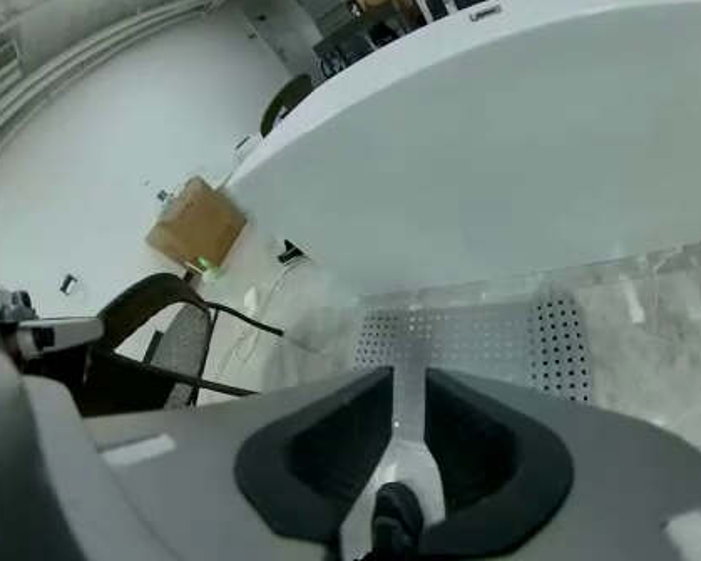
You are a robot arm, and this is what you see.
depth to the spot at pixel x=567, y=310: 45.6 centimetres
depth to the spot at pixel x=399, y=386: 65.8 centimetres
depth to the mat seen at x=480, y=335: 57.8 centimetres
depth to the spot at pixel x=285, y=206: 61.1 centimetres
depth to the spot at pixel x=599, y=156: 24.1 centimetres
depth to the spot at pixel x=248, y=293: 152.7 centimetres
